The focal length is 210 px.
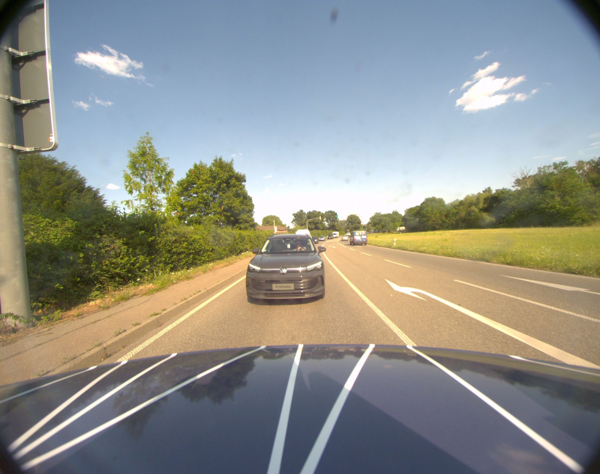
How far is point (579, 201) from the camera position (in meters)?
37.5

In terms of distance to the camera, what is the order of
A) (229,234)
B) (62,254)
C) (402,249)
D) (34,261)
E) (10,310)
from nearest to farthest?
(10,310), (34,261), (62,254), (229,234), (402,249)

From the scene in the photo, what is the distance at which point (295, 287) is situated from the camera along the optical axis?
4262 mm

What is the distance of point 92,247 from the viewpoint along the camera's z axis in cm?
541

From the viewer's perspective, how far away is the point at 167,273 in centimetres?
743

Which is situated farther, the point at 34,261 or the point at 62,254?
the point at 62,254

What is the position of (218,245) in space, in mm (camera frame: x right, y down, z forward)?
(-5356, 396, 13656)

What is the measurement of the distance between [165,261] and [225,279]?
2.25 meters

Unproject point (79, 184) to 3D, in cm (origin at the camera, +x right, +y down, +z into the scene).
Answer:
(-1334, -327, 1268)

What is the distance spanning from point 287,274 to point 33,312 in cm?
502

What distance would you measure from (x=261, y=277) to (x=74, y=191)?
1554cm

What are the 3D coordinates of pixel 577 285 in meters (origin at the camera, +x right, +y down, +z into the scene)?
(7.77, 1.31, 5.93)

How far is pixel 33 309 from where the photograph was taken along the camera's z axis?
4133 millimetres

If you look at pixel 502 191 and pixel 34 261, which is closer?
pixel 34 261

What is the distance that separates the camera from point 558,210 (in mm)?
40661

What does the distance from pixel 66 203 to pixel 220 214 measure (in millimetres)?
14223

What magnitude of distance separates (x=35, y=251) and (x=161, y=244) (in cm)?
360

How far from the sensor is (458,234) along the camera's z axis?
29.2 m

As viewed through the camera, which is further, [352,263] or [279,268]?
[352,263]

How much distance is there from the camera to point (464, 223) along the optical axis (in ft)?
257

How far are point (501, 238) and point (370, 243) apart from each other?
1483 cm

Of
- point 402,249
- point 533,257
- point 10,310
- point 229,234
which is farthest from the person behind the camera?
point 402,249

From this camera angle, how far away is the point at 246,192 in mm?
23297
